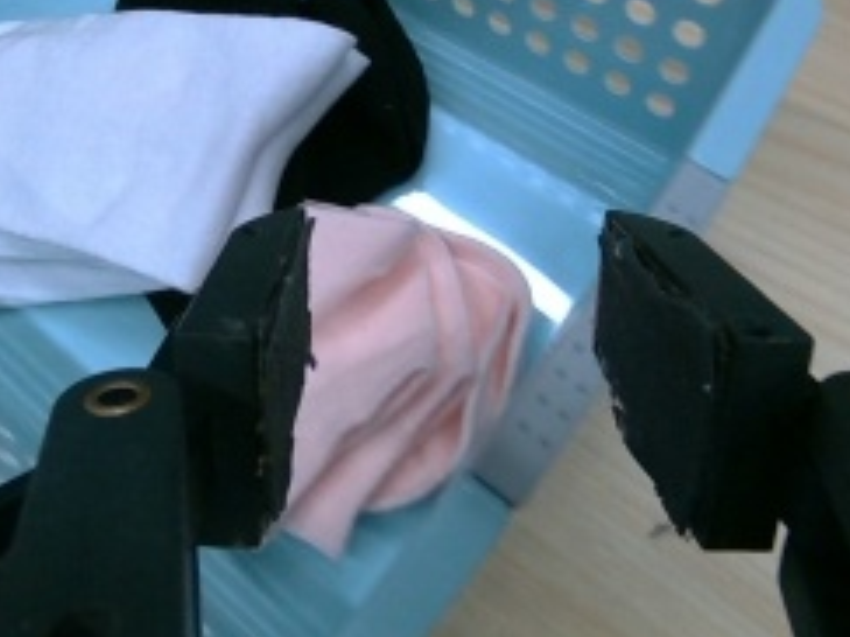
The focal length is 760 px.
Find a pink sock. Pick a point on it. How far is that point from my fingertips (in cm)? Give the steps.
Where the fingertips would meet: at (446, 278), depth ≈ 11.2 cm
Pink sock: at (418, 341), depth ≈ 20.1 cm
Forward = object depth - fingertip depth = 20.1 - 11.2 = 8.9 cm
Right of the fingertips ≈ 0.0 cm
Down from the fingertips ≈ 2.3 cm
Straight-line distance = sqrt(forward^2 + right^2 + down^2) = sqrt(8.9^2 + 0.0^2 + 2.3^2) = 9.2 cm
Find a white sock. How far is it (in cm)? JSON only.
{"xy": [103, 152], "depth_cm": 22.5}
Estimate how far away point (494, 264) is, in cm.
21.7
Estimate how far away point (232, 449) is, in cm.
7.4
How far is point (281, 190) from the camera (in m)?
0.229
